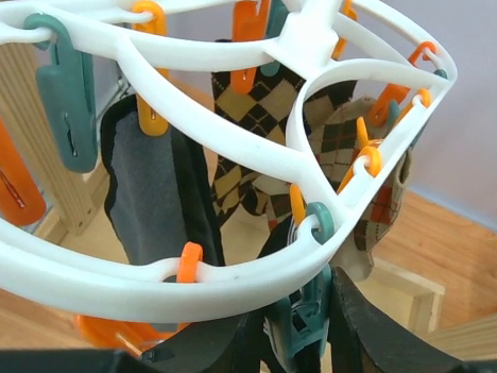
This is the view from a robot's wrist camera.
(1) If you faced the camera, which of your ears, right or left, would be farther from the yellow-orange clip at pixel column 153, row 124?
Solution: left
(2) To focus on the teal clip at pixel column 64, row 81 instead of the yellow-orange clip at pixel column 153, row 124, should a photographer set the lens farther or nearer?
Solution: nearer
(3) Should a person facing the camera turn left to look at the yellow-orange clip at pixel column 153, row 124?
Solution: no
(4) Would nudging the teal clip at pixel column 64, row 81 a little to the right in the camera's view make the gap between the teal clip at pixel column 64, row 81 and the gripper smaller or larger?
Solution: smaller
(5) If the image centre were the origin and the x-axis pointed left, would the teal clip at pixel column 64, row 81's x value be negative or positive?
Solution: positive
